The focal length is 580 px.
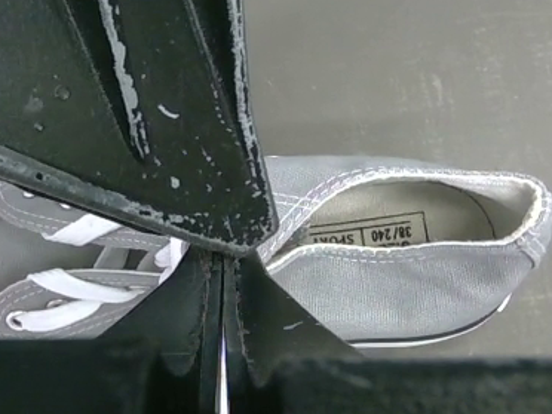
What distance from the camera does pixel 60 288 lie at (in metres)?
0.202

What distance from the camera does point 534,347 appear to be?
240 millimetres

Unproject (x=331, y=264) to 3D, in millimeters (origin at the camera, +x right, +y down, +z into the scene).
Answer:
(19, 20, 207)

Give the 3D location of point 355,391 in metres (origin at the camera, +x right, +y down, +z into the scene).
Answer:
(0.004, 0.010, 0.034)

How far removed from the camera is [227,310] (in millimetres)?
94

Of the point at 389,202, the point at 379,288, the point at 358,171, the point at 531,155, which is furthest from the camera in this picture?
the point at 531,155

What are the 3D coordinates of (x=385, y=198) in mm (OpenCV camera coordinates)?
(41, -4, 228)

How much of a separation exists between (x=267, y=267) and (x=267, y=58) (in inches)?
4.59

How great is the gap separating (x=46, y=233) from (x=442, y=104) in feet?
0.565

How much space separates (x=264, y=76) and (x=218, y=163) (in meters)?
0.163

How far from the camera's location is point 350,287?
20.8 cm

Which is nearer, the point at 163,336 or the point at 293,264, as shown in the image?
the point at 163,336

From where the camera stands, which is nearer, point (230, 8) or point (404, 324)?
point (230, 8)

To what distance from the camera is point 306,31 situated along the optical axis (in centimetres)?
26.4

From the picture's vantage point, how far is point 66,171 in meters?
0.086

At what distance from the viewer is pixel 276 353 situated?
2.95 inches

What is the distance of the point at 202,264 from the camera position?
115 millimetres

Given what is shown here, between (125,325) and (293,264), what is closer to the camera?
(125,325)

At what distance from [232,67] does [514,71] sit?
193 mm

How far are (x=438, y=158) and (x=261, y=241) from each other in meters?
0.155

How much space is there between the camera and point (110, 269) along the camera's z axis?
0.674 feet

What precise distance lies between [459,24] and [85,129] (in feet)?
0.713

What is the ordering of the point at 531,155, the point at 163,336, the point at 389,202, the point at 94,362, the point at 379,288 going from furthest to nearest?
the point at 531,155 → the point at 389,202 → the point at 379,288 → the point at 163,336 → the point at 94,362
